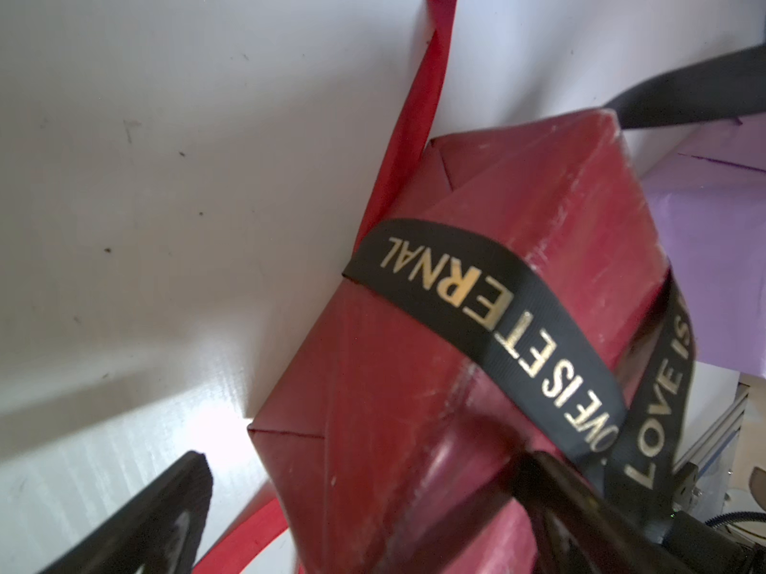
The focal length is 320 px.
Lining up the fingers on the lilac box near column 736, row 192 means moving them 20.9 centimetres to the right and 5.1 centimetres up.
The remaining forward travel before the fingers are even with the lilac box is 12.1 centimetres.
